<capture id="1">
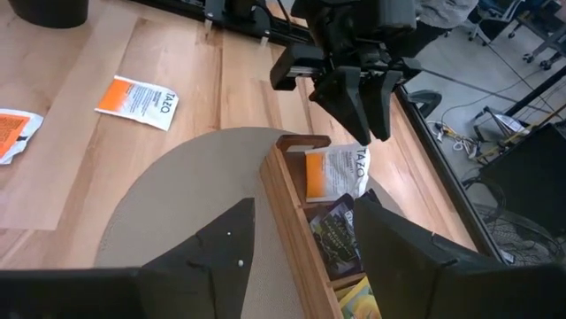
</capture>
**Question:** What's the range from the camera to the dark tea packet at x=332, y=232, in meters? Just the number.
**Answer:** 0.273

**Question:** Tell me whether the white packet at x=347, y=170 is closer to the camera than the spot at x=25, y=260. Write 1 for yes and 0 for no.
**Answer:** 0

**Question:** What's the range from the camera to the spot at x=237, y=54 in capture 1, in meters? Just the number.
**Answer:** 0.499

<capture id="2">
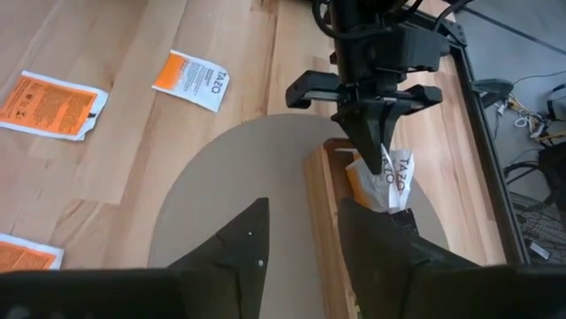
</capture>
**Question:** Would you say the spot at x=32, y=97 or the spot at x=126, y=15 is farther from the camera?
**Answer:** spot at x=126, y=15

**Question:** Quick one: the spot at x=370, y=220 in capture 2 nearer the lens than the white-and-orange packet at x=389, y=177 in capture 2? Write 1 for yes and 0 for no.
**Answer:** 1

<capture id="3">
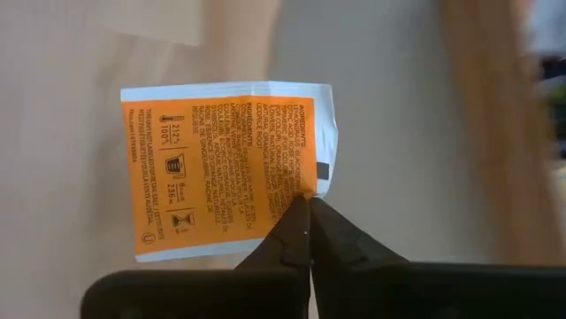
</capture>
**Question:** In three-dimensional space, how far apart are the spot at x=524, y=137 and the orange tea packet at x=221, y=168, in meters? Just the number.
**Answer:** 0.217

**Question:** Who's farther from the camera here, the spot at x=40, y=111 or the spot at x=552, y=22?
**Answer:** spot at x=552, y=22

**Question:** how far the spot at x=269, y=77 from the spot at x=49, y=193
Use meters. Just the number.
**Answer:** 0.116

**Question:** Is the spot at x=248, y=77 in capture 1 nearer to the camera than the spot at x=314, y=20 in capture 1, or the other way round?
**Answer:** spot at x=314, y=20 in capture 1

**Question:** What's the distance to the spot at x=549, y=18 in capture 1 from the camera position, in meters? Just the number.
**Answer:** 4.233

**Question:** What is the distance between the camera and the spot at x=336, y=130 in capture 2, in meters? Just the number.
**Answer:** 0.410

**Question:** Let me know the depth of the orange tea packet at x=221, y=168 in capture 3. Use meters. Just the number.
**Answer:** 0.106

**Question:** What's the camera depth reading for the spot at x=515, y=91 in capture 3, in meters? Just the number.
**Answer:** 0.201

